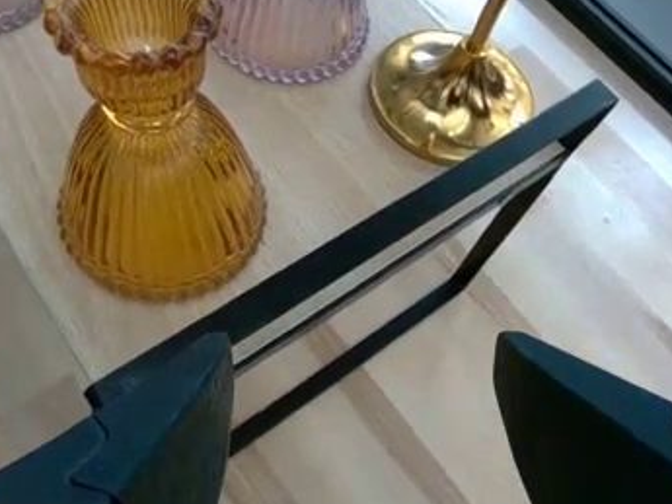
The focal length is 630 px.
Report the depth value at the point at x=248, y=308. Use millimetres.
Somewhere near 170 mm.

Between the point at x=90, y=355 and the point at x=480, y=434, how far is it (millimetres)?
It's about 231 mm.

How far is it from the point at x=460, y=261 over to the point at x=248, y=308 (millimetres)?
My estimate is 247 mm.

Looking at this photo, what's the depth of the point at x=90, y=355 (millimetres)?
It's about 191 mm away.

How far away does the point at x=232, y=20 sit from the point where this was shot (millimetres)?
The depth is 242 mm.

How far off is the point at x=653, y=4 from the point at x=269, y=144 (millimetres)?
My estimate is 2024 mm.

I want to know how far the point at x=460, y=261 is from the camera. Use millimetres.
I'd say 395 mm.

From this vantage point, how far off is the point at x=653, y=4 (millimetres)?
It's about 1882 mm away.

